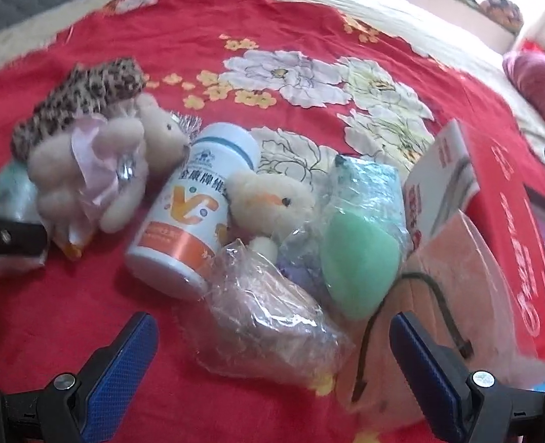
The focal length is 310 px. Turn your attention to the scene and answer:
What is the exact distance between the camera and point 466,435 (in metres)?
0.05

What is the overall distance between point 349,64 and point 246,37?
16.0 centimetres

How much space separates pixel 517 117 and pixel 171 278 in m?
0.82

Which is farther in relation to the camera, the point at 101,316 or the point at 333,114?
the point at 333,114

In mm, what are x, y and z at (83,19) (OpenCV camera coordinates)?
(-342, -367, 400)

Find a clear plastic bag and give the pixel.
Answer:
(268, 318)

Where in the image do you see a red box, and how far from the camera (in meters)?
(506,226), 0.135 meters

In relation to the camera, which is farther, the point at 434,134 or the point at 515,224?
the point at 434,134

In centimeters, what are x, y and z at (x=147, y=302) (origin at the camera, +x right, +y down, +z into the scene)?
(-6.8, 4.4, 15.7)

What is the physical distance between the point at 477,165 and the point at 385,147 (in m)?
0.12

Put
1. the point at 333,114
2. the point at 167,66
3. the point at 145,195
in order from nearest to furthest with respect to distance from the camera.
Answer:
the point at 145,195 < the point at 333,114 < the point at 167,66

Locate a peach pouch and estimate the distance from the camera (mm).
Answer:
(450, 287), 121 mm

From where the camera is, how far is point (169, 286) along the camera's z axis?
154mm

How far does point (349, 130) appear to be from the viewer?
0.28 meters

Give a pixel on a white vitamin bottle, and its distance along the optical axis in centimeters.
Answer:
[192, 216], 15.6 centimeters

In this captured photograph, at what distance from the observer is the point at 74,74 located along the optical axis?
0.17 meters

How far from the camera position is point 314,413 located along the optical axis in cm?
13.2

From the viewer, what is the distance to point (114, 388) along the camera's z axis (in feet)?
0.24

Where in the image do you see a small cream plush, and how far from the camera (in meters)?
(273, 201), 0.167 meters

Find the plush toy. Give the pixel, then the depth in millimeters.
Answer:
(95, 181), 137 millimeters

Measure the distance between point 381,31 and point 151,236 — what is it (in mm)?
626

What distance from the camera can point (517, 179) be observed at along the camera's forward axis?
17.5 centimetres

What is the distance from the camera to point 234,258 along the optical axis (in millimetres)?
130
